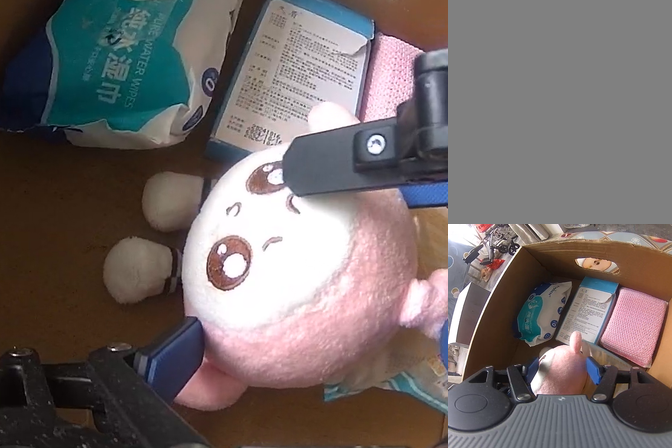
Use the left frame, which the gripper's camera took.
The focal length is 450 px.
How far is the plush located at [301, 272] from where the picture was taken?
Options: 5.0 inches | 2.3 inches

5.0 inches

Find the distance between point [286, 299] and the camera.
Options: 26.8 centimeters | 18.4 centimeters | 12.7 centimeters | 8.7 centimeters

12.7 centimeters

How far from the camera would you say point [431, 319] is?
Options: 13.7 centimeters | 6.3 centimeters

13.7 centimeters

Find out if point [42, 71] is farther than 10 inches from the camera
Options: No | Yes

No

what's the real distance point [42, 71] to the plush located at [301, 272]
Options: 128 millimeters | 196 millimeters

128 millimeters

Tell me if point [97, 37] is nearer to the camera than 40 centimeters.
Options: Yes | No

Yes

